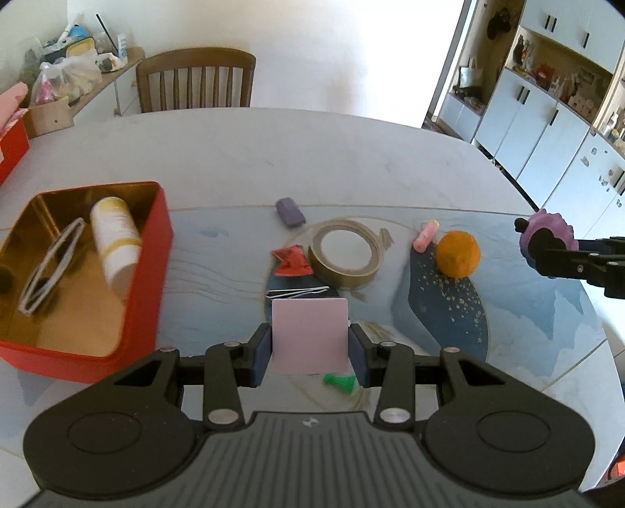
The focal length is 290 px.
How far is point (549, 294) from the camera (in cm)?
32.8
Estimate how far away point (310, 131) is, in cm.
48.0
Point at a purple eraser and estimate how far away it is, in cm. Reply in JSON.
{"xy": [289, 212], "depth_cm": 32.3}
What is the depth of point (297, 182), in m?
0.38
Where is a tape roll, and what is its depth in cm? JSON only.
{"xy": [346, 253], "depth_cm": 28.8}
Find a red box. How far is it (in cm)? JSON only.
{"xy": [135, 341], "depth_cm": 17.3}
